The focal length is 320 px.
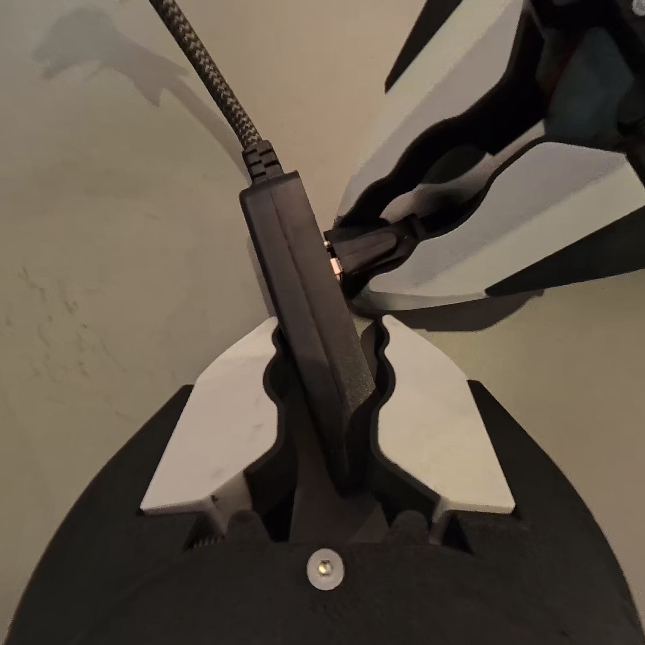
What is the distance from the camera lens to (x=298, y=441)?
0.460ft

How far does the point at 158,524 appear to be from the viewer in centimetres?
5.8

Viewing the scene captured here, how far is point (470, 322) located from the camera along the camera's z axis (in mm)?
143

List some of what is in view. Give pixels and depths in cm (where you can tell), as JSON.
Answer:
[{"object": "black power strip", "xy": [309, 313], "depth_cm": 11.1}, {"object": "braided cable", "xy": [200, 55]}]

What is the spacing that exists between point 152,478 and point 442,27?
0.449ft

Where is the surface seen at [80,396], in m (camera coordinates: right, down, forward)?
(-0.114, 0.036, 0.156)

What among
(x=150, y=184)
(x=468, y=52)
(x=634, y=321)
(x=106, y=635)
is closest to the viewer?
(x=106, y=635)

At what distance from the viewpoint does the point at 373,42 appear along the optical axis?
0.177m

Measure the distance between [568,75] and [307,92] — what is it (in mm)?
122

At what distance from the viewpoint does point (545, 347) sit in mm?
137

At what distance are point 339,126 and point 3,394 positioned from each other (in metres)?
0.211

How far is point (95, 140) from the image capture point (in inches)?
7.23

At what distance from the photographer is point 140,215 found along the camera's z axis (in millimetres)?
172

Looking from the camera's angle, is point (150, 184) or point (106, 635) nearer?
point (106, 635)

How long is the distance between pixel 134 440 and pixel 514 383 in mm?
141

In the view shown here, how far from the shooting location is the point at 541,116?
0.353ft

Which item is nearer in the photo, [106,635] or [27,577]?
[106,635]

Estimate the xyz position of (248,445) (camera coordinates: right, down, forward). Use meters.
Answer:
(-0.017, 0.029, 0.073)
